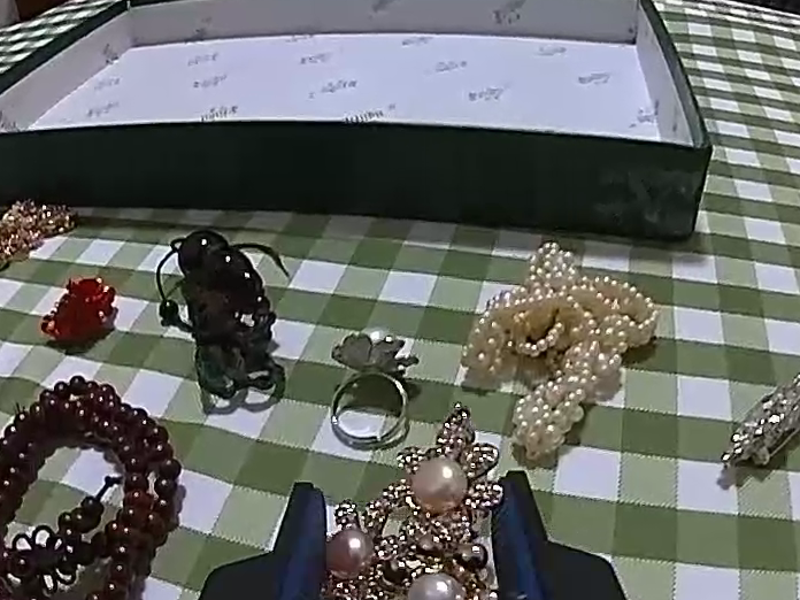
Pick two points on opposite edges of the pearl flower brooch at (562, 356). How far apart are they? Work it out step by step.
Real size ≈ 3.7 cm
Endpoints: (495, 298), (606, 395)
Size in pixels = √((606 − 495)² + (395 − 298)²) = 147 px
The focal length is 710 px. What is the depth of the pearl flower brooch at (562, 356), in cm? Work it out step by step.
Depth = focal length × real size / size in pixels = 710 × 3.7 / 147 = 17.9 cm
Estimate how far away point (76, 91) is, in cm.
36.9
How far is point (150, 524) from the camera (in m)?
0.143
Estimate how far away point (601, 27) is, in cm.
36.5
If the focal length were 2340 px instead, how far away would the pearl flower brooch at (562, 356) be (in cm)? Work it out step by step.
Depth = focal length × real size / size in pixels = 2340 × 3.7 / 147 = 58.9 cm
